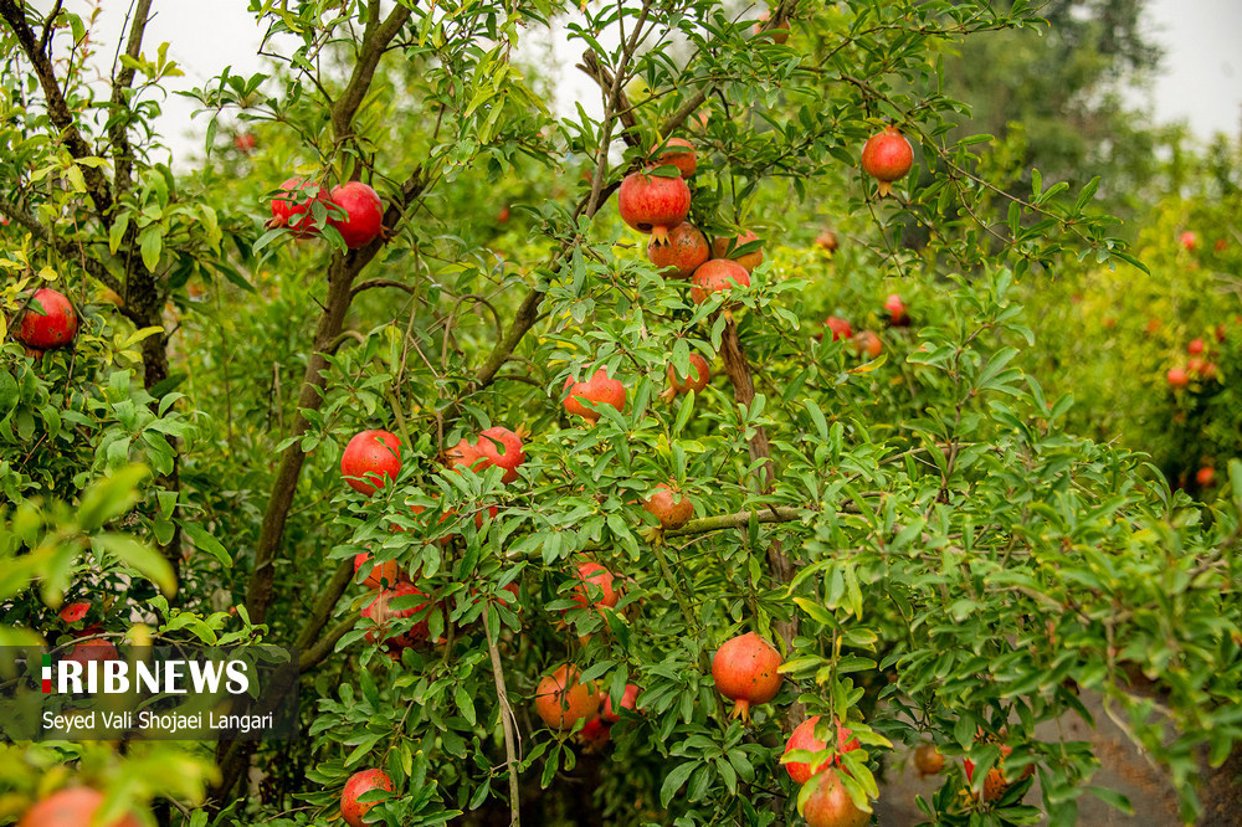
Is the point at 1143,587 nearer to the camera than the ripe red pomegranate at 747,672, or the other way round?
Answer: That's the point at 1143,587.
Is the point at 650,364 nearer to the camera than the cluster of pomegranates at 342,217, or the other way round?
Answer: That's the point at 650,364.
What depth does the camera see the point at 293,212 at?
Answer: Looks like 1.56 m.
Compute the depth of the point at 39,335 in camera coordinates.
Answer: About 1.51 m.
